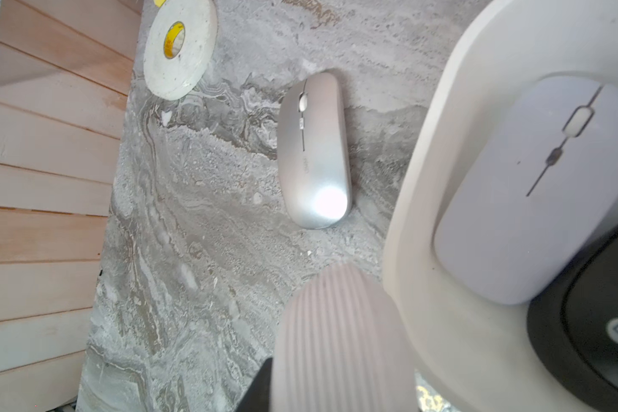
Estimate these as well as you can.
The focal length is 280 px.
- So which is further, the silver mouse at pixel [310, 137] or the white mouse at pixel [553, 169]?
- The silver mouse.
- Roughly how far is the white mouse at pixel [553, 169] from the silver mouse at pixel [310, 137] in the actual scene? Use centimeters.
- 14.2 cm.
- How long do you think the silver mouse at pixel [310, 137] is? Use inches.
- 4.2 in.
